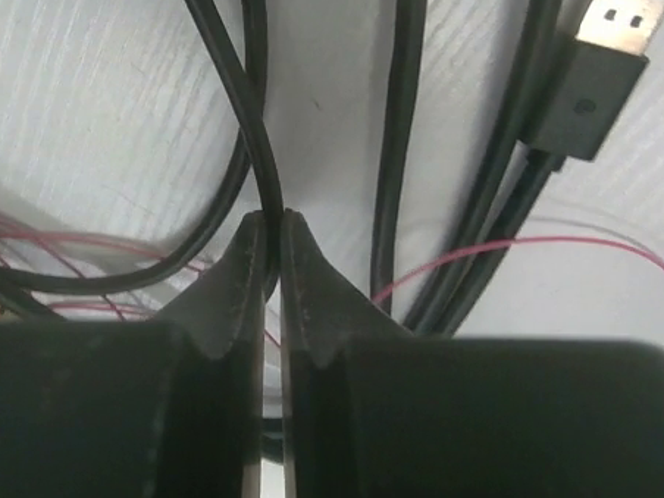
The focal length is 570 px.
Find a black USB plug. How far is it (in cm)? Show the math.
Pixel: (600, 68)
Edges: (563, 54), (632, 89)
Size in the image = sqrt((632 - 563)^2 + (89 - 54)^2) = 77 px
Real size ≈ 1.8 cm
Depth = focal length * real size / size in the image = 570 * 1.8 / 77 = 13.3 cm
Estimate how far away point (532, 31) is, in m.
0.131
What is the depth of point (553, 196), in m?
0.156
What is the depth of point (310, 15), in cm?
13.8
